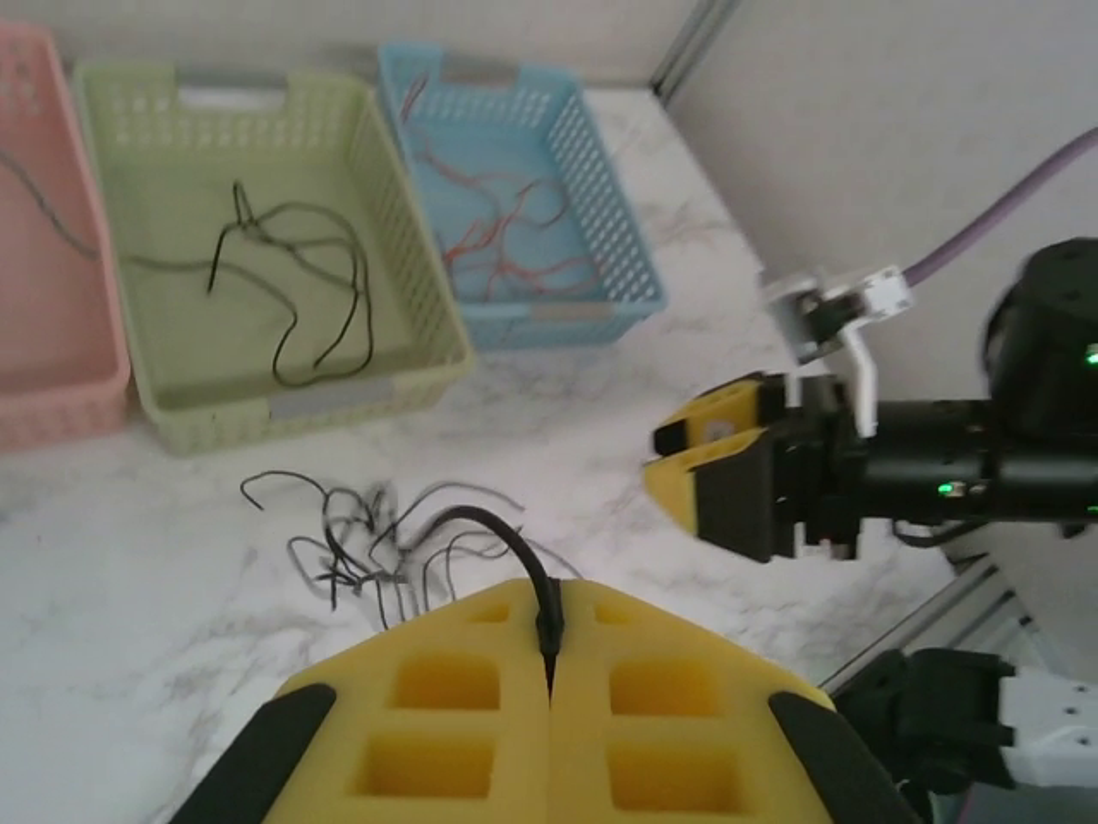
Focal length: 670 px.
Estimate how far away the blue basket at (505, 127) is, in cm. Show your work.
Actual span ≈ 29.8 cm
Edge pixels: (470, 59), (579, 344)
Apparent span = √((579 − 470)² + (344 − 59)²) = 305 px
Distance from the camera = focal length × actual span / apparent span = 670 × 29.8 / 305 = 65.5 cm
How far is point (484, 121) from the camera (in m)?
0.70
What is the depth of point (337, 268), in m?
0.56
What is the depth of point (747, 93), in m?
0.85
